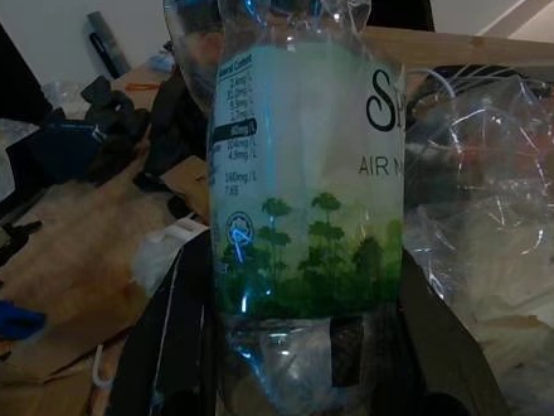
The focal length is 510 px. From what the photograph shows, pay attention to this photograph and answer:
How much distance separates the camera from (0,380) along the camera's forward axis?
0.348 m

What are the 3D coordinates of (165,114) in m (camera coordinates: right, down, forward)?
(-0.108, -0.091, 0.480)

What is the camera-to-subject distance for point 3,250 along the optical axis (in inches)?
11.74

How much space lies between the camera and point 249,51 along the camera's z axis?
68 millimetres

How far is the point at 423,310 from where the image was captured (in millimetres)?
73

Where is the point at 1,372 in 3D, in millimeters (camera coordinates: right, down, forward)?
(-194, 115, 354)

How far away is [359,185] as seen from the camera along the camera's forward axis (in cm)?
6.8

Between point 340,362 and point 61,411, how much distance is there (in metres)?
0.292

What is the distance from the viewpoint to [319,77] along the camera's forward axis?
0.067 metres

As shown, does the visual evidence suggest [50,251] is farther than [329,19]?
Yes

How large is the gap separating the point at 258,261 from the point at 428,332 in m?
0.025

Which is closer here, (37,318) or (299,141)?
(299,141)

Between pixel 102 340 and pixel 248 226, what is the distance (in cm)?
31.9

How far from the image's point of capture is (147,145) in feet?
1.856

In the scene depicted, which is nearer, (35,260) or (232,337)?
(232,337)

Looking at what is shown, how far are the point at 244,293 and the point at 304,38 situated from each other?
35 millimetres

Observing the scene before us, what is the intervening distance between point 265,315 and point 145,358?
0.67 inches

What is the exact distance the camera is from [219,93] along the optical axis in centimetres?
7.1

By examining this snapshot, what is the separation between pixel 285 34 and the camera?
0.221ft

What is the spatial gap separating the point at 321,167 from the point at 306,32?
19mm

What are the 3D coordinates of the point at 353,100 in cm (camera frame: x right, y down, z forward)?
(1.0, -1.4, 6.8)
